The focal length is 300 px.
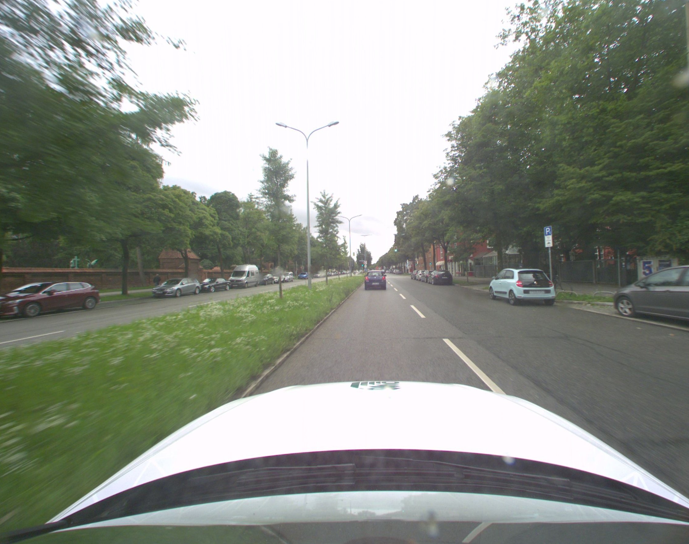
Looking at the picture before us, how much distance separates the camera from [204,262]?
5194 centimetres

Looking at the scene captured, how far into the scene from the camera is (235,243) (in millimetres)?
35981

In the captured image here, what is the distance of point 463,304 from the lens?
12.5 meters

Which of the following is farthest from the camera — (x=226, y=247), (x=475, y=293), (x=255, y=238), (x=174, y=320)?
(x=255, y=238)

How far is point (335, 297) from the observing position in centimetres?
1281

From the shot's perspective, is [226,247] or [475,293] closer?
[475,293]

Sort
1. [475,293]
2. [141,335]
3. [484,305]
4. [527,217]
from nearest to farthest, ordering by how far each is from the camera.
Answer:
[141,335] < [484,305] < [475,293] < [527,217]

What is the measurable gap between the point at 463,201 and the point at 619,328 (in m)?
13.0

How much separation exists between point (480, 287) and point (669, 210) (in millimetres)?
12073

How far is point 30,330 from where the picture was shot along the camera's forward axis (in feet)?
35.9

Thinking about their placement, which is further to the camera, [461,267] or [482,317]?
[461,267]

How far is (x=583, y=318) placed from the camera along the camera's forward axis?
8304 millimetres

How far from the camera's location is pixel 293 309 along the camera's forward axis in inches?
340

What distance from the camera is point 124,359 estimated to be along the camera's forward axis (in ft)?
13.3

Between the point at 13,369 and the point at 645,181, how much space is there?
20913 millimetres

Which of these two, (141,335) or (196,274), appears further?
(196,274)

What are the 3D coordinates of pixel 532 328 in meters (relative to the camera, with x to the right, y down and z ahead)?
(4.76, 1.42, 7.11)

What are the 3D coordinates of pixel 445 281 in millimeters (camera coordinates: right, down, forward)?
(9632, 849, 27407)

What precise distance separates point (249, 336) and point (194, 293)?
24226 millimetres

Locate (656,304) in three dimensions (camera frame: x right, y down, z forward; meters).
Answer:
(8.41, 0.87, 7.28)

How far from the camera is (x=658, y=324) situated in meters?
7.02

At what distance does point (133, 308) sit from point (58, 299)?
2988 mm

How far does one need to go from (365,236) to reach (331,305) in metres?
68.0
